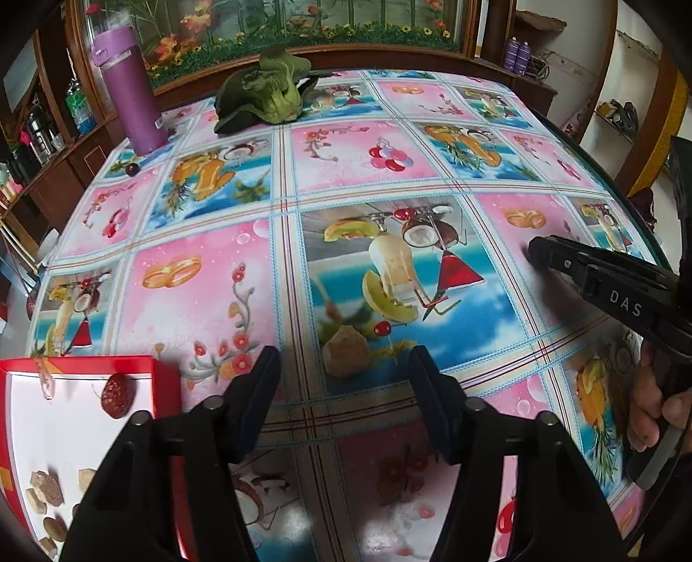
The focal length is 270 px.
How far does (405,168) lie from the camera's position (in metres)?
0.216

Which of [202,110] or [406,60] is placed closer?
[202,110]

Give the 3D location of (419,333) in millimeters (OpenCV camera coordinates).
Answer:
(41, 26, 139)

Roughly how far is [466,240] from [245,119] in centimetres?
27.8

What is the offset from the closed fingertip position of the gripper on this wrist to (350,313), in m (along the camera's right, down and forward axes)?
(0.004, -0.019, 0.016)

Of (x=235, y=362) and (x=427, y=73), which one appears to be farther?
(x=427, y=73)

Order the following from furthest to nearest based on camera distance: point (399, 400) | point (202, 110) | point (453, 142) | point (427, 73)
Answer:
point (427, 73)
point (202, 110)
point (453, 142)
point (399, 400)

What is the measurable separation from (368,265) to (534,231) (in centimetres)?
15.1

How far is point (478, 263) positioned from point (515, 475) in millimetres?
136

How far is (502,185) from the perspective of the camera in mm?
210

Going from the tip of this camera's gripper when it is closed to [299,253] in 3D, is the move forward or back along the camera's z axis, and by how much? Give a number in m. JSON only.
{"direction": "forward", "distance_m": 0.037}

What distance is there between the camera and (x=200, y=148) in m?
0.258

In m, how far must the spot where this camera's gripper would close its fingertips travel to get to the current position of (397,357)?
0.028

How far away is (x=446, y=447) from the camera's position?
6.2 centimetres

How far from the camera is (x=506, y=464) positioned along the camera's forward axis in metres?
0.096

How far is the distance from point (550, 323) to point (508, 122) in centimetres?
36.5

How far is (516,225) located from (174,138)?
17.28 inches

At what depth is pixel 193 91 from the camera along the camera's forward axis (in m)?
0.748

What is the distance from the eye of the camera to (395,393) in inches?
4.81

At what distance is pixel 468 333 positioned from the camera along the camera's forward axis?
0.451 ft

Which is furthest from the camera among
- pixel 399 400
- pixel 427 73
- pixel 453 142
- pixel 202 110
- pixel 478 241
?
pixel 427 73

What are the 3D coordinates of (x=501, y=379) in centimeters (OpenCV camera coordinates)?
(8.8, 5.2, 12.2)

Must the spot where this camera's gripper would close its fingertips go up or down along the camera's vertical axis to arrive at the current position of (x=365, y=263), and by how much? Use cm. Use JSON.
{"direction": "up", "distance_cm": 4.8}

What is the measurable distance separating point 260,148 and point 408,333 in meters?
0.231

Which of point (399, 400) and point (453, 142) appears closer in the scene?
point (399, 400)

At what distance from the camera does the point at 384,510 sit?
0.295 feet

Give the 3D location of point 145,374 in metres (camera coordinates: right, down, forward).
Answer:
(-0.117, 0.053, 0.119)
